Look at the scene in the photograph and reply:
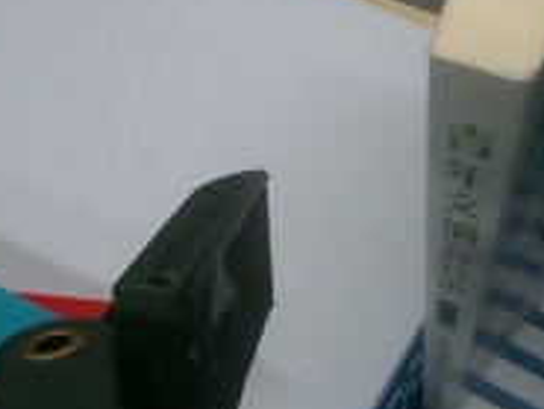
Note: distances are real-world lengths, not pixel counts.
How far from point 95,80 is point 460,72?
409 millimetres

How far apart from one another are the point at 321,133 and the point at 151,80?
0.13m

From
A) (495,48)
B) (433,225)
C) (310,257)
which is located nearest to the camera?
(495,48)

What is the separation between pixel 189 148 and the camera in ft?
1.39

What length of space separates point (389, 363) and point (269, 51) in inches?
9.11

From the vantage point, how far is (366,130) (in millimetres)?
402

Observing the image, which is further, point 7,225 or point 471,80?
point 7,225

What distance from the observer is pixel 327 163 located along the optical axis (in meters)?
0.40

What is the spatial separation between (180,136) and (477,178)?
0.33 meters

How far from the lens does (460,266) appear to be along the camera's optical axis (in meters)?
0.15

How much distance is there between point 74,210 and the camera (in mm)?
422

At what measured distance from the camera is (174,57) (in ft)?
1.52

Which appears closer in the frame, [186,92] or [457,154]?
[457,154]

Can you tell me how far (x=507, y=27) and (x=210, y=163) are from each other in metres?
0.33

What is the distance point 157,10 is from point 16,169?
0.15m

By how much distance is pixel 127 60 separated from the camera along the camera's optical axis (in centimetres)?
47.2

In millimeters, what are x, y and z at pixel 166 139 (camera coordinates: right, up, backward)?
(-66, 42, -432)

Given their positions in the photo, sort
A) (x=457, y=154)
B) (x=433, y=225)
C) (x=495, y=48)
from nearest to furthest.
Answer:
(x=495, y=48) → (x=457, y=154) → (x=433, y=225)

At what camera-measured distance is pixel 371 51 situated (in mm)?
431

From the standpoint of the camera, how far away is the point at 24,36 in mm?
504

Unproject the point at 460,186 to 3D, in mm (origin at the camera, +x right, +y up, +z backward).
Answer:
(37, 3, -121)

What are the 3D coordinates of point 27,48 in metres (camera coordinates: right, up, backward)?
(-0.173, 0.114, -0.496)
